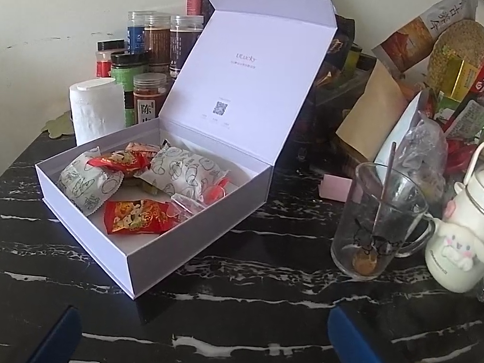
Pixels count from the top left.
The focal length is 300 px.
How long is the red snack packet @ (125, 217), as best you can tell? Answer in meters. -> Around 0.082 m, longest side.
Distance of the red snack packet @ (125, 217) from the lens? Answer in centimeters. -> I'd say 33.6 cm.
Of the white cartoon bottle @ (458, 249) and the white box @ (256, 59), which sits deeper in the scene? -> Looks like the white box.
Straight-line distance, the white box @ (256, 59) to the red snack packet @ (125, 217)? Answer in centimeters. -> Just about 28.6 cm.
